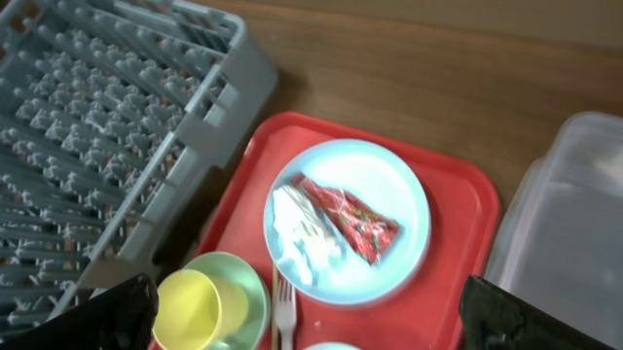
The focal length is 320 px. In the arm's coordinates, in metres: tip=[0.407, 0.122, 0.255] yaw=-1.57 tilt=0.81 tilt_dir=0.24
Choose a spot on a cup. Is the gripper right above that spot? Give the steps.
Cup: pixel (204, 301)
Where the gripper would land: (367, 290)
Gap right in the image ≈ -0.165 m
Gap up in the image ≈ -0.013 m
Image right, in the arm's axes = (cos(yaw), sin(yaw)) = (cos(-1.57), sin(-1.57)) = (0.001, -1.000)
Image up, in the arm's axes = (-sin(yaw), cos(yaw)) = (1.000, 0.001)
Move = gap right × image right + gap up × image up = -0.165 × (0.001, -1.000) + (-0.013) × (1.000, 0.001) = (-0.013, 0.165) m
Target = tip + move = (0.407, 0.122) + (-0.013, 0.165) = (0.394, 0.287) m
Distance to move = √((-0.013)² + 0.165²) = 0.166 m
Lined up (within 0.02 m)? 0.166 ≥ 0.02, so no
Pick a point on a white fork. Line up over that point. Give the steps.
White fork: pixel (286, 297)
Where the gripper would land: (367, 290)
Gap right in the image ≈ -0.090 m
Gap up in the image ≈ -0.009 m
Image right, in the arm's axes = (cos(yaw), sin(yaw)) = (cos(-1.57), sin(-1.57)) = (0.001, -1.000)
Image up, in the arm's axes = (-sin(yaw), cos(yaw)) = (1.000, 0.001)
Move = gap right × image right + gap up × image up = -0.090 × (0.001, -1.000) + (-0.009) × (1.000, 0.001) = (-0.009, 0.090) m
Target = tip + move = (0.407, 0.122) + (-0.009, 0.090) = (0.398, 0.212) m
Distance to move = √((-0.009)² + 0.090²) = 0.090 m
Lined up before moving (within 0.02 m)? 0.090 ≥ 0.02, so no
